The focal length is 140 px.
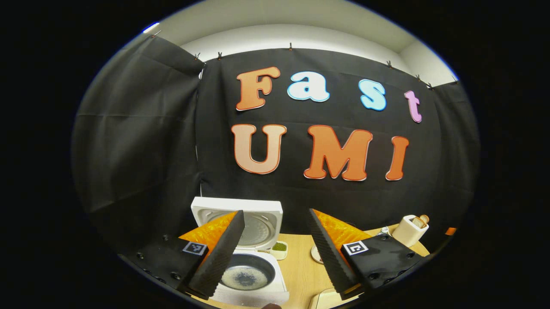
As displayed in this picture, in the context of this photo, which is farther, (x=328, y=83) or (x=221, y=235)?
(x=328, y=83)

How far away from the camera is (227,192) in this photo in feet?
2.872

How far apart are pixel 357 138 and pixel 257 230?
690mm

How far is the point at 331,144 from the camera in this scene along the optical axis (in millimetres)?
690

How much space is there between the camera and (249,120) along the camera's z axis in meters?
0.787

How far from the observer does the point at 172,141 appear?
64.2 cm

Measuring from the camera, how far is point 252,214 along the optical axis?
308 millimetres

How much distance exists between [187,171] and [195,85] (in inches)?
28.35

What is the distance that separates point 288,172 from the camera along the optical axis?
2.488ft

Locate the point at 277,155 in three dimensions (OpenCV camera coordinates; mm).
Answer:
(9, -5, 763)

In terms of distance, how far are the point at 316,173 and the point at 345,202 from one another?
0.933 ft

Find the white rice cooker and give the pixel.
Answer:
(258,296)

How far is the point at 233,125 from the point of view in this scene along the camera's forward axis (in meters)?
0.816

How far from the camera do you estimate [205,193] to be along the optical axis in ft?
2.979

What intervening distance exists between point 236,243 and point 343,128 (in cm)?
74.8

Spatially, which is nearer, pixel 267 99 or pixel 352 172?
pixel 352 172

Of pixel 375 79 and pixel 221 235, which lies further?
pixel 375 79

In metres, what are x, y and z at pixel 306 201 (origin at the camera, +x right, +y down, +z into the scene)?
(0.180, 0.296, 0.750)
